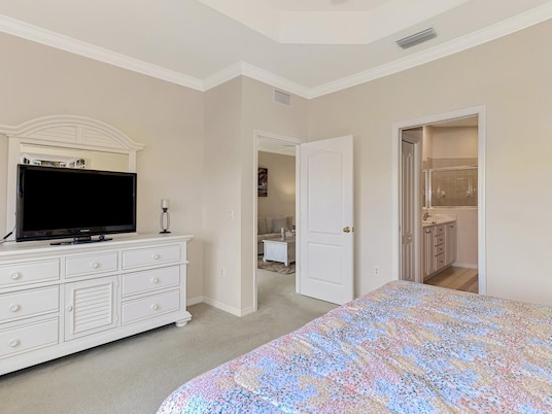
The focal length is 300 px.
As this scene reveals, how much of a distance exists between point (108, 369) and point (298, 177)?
2.90 m

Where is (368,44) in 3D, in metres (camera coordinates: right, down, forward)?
(0.91, -1.58, 2.87)

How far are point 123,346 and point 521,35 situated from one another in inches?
172

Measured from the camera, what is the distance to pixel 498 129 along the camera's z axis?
255cm

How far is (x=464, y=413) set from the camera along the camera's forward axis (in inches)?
31.2

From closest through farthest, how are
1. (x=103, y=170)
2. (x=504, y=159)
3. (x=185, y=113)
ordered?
(x=504, y=159) < (x=103, y=170) < (x=185, y=113)

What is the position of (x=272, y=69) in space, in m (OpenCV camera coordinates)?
(-0.03, -1.58, 3.45)

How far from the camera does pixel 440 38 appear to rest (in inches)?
107

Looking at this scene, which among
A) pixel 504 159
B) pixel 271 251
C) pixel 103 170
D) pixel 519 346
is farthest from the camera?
pixel 271 251

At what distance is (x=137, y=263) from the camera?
2.87 metres

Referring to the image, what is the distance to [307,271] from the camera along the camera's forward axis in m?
4.04

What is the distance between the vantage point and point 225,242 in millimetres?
3583

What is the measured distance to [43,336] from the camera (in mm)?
2395

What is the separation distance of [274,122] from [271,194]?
444 centimetres

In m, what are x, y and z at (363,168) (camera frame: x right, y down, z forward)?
(1.07, -0.47, 3.58)

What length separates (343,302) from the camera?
3.63 meters

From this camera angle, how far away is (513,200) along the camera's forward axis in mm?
2465

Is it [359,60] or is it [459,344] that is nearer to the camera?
[459,344]

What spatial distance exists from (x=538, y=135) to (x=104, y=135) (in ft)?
13.0

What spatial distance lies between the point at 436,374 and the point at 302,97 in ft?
12.1

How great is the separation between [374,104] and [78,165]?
3.17 m

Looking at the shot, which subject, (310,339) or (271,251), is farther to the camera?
(271,251)
